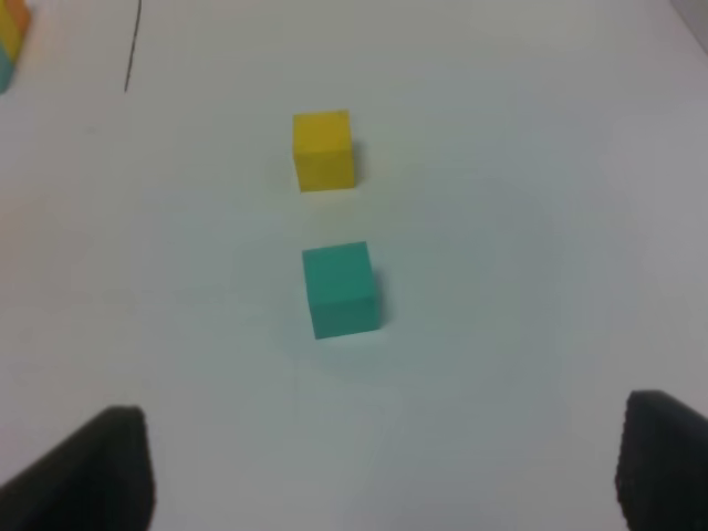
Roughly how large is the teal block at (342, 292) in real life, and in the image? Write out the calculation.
Real size ~ 5.3 cm
Edges: (335, 245), (349, 333)
Size in pixels = sqrt((349 - 335)**2 + (333 - 245)**2) = 89 px
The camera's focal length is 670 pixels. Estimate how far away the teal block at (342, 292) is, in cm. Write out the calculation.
Distance = focal length * real size / size in pixels = 670 * 5.3 / 89 = 39.9 cm
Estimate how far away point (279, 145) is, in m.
0.52
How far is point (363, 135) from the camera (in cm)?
52.1
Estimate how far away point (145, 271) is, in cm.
44.5
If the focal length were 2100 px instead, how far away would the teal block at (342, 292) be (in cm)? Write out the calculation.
Distance = focal length * real size / size in pixels = 2100 * 5.3 / 89 = 125.1 cm
